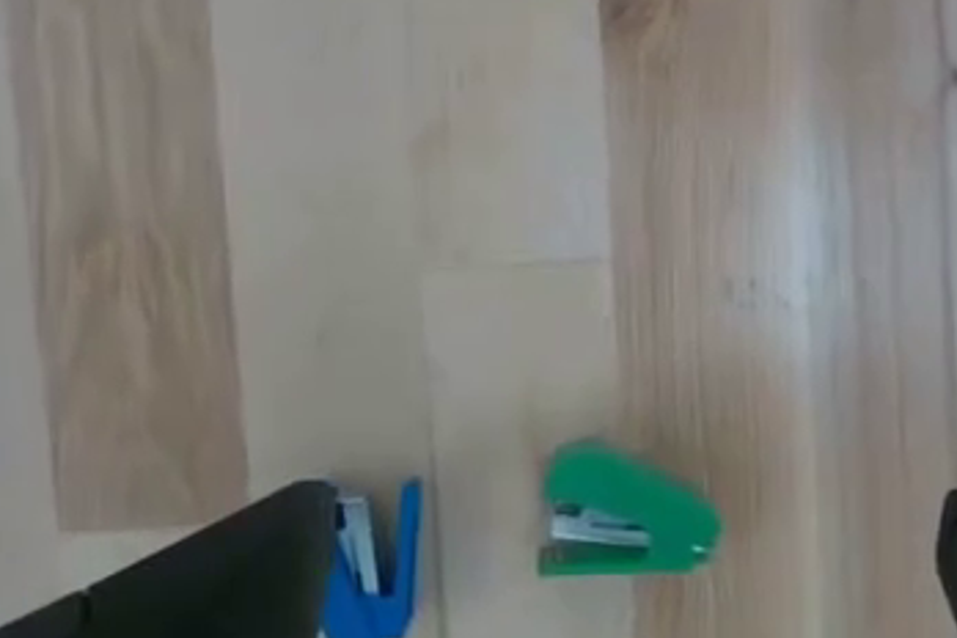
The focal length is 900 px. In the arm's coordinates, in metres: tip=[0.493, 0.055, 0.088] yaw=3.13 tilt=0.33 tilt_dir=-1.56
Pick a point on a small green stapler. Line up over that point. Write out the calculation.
Small green stapler: pixel (622, 512)
Where the gripper would land: (614, 444)
Offset right in the picture ≈ 0.001 m
Offset up in the picture ≈ -0.014 m
Picture right, in the arm's axes = (cos(yaw), sin(yaw)) = (cos(3.13), sin(3.13)) = (-1.000, 0.012)
Picture up, in the arm's axes = (-sin(yaw), cos(yaw)) = (-0.012, -1.000)
Move = offset right × picture right + offset up × picture up = 0.001 × (-1.000, 0.012) + (-0.014) × (-0.012, -1.000) = (-0.001, 0.014) m
New position = tip + move = (0.493, 0.055) + (-0.001, 0.014) = (0.492, 0.069) m
Distance to move = √((-0.001)² + 0.014²) = 0.014 m
Already lined up (within 0.02 m)? 0.014 < 0.02, so yes
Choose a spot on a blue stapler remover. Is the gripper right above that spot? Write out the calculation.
Blue stapler remover: pixel (372, 578)
Where the gripper would land: (614, 444)
Offset right in the picture ≈ -0.053 m
Offset up in the picture ≈ -0.029 m
Picture right, in the arm's axes = (cos(yaw), sin(yaw)) = (cos(3.13), sin(3.13)) = (-1.000, 0.012)
Picture up, in the arm's axes = (-sin(yaw), cos(yaw)) = (-0.012, -1.000)
Move = offset right × picture right + offset up × picture up = -0.053 × (-1.000, 0.012) + (-0.029) × (-0.012, -1.000) = (0.053, 0.028) m
New position = tip + move = (0.493, 0.055) + (0.053, 0.028) = (0.546, 0.083) m
Distance to move = √(0.053² + 0.028²) = 0.060 m
Lined up (within 0.02 m)? 0.060 ≥ 0.02, so no
